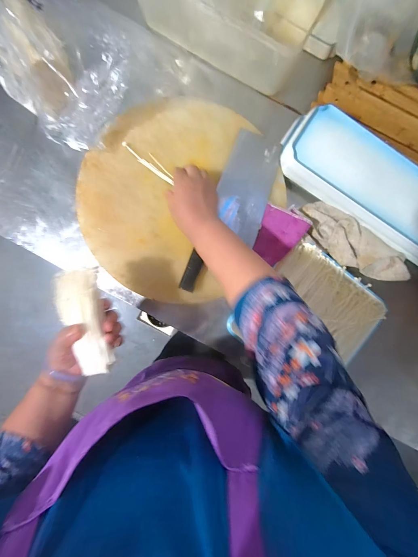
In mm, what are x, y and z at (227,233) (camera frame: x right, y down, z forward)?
(28, -69, 357)

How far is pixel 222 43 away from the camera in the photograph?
46.1 centimetres

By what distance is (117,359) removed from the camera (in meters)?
1.237

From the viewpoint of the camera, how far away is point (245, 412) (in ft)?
0.916

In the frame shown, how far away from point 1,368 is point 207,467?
171.9 cm

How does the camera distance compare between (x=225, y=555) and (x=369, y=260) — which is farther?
(x=369, y=260)

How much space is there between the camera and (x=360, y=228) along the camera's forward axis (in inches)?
19.25

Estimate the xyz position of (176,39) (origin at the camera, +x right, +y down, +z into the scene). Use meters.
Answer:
(-0.067, -0.491, 0.485)

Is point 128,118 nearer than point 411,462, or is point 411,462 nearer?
point 128,118

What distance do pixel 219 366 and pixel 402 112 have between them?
2.358ft

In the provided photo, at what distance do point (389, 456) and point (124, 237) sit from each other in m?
0.468

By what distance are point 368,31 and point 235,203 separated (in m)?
0.318

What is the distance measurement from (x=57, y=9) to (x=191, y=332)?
60.9 cm

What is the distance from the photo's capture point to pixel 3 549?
169 millimetres

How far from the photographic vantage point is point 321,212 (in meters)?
0.504

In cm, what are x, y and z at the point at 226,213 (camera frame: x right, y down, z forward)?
(3.4, -12.7, 46.1)

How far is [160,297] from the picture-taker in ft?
1.539

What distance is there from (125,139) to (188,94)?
0.636ft

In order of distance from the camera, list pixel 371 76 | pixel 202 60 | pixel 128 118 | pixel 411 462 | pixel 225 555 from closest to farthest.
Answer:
pixel 225 555, pixel 371 76, pixel 128 118, pixel 202 60, pixel 411 462

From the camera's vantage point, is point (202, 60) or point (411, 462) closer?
point (202, 60)

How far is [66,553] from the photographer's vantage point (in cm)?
16.3

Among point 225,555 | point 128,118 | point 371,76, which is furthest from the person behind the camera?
point 128,118

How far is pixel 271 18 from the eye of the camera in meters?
0.489
